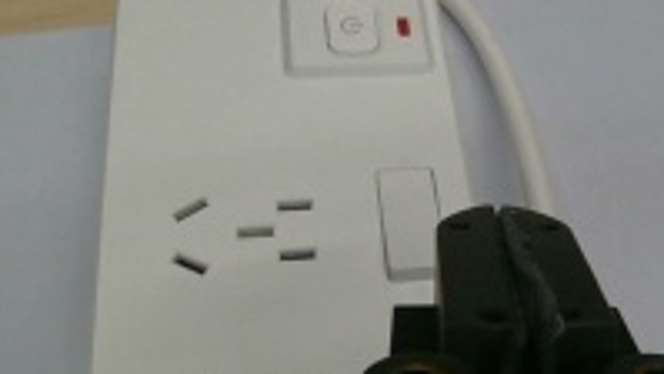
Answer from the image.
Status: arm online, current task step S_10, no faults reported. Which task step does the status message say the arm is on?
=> S_10
Of the two, the point at (538,131) and the point at (191,171), which is closest to the camera?
=> the point at (191,171)
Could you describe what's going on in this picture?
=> A white power strip with slotted outlet holes, a power button and a small red indicator fills much of the view. A pale cable curves down behind its right side, and a dark gripper reaches in from the lower right.
Depth reading at the point at (178,21)?
=> 8.0 inches
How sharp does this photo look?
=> Rather soft and slightly blurry
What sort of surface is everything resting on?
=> It looks like a plain, pale bluish-grey surface, with a bit of tan showing at the top left corner.
